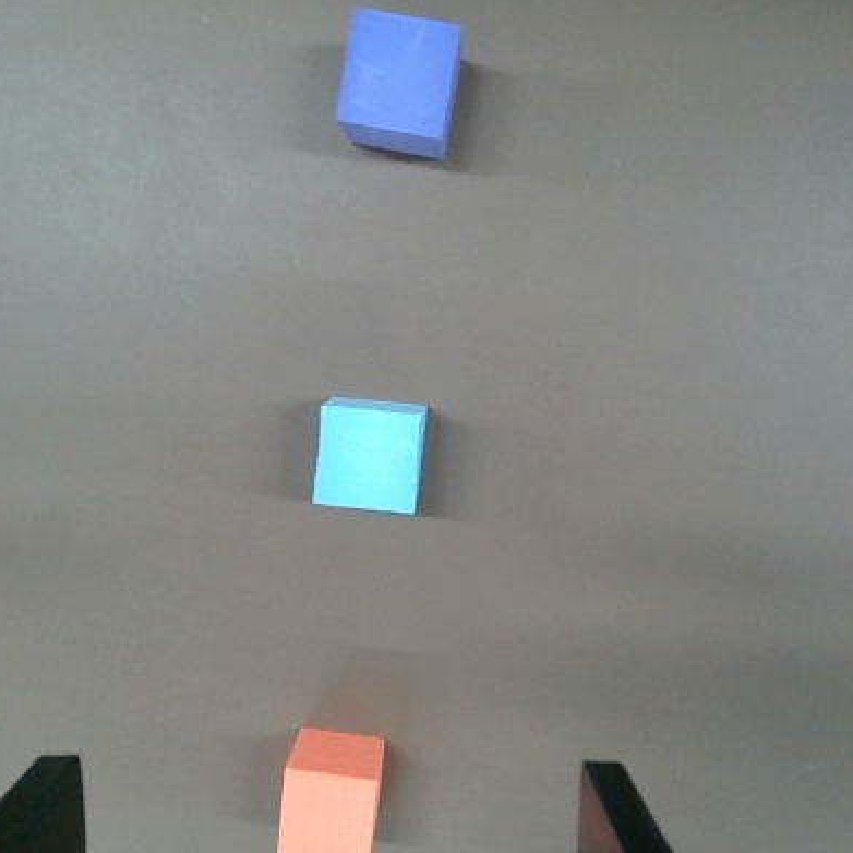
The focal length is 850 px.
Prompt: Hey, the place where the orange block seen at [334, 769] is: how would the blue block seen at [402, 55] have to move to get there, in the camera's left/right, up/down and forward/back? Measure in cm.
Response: left 4.3 centimetres / down 42.0 centimetres / forward 9.0 centimetres

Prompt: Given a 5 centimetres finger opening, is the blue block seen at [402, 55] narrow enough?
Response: no

